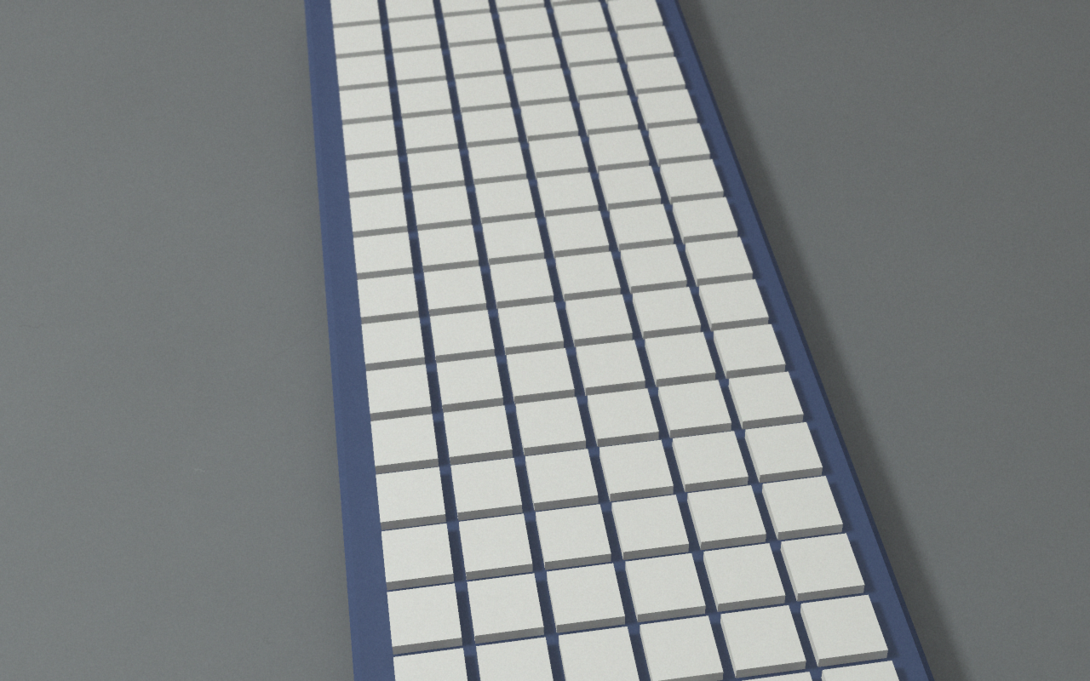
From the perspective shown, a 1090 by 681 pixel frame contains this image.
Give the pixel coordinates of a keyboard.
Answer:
(573, 364)

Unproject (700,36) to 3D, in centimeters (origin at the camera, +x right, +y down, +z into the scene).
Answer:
(5.5, -10.8, 60.2)

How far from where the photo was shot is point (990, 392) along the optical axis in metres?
0.469

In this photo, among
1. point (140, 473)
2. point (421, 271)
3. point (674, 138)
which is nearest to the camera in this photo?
point (140, 473)

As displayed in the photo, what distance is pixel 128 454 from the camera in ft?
1.508

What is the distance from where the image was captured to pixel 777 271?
48.8cm

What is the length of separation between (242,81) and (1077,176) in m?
0.280

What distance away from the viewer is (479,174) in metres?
0.519

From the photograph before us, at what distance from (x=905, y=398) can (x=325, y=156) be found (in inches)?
7.65

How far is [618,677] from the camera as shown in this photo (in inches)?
15.03

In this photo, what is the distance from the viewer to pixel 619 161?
52.2 cm

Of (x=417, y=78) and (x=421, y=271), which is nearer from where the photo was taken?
(x=421, y=271)

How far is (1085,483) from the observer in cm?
44.3

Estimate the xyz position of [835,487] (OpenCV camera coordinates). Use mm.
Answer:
(73, 37, 426)

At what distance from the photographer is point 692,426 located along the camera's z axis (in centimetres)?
43.8

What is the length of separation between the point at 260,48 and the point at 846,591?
1.024 ft

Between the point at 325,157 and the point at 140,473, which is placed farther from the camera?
the point at 325,157

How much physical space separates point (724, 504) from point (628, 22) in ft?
0.718
